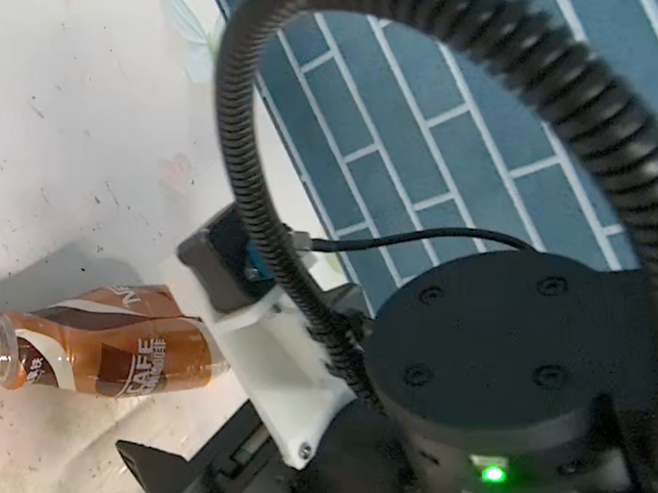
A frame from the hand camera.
- Between point (367, 200) and point (467, 187), what's the distance, in cm? Just the number.
= 8.8
- Checking: how far is point (578, 229) from my camera right now, in cm? Just the number.
= 63.8
- depth check: point (467, 187) vs point (423, 328), which is farther
= point (467, 187)
- What's the camera depth reading for point (367, 200), in cm? Just the number.
= 69.7
- How much distance separates the camera from point (582, 458), in cm? Just the number.
= 16.9
- When you look at this photo, can you tell me which of the two, point (345, 195) or point (485, 427), is positioned farther away from the camera that took it?
= point (345, 195)
- So how far is point (485, 427) from point (578, 229), in cm? Just the number.
= 49.7
